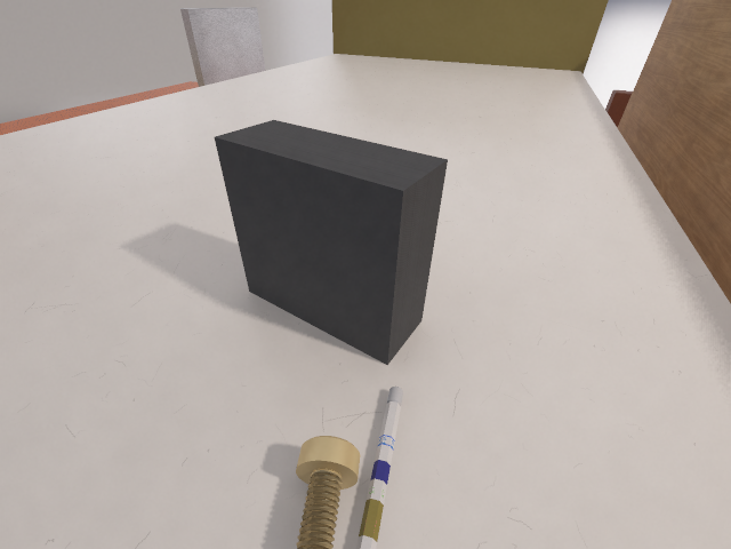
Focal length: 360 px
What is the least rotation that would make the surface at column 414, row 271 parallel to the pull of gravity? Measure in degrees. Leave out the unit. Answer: 0
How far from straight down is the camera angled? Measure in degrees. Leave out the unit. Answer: 53
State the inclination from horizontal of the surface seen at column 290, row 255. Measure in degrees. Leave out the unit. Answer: 90
